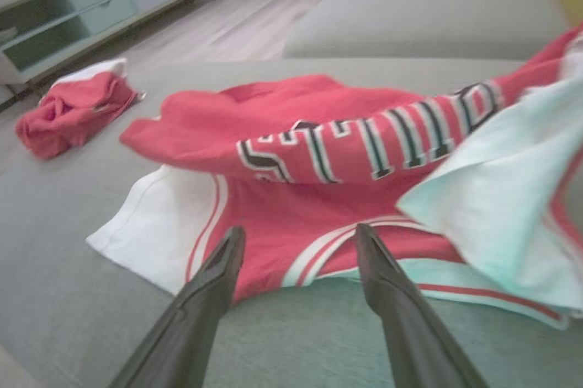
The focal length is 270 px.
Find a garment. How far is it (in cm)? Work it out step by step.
Pixel: (90, 95)
Edges: (27, 147), (125, 67)
Span in pixels = sqrt((125 - 27)^2 + (147 - 67)^2) = 127 px
Real span ≈ 17.2 cm
Distance = focal length * real span / span in pixels = 270 * 17.2 / 127 = 36.6 cm
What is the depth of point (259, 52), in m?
1.50
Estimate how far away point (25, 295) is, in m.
0.23
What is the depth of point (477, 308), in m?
0.15
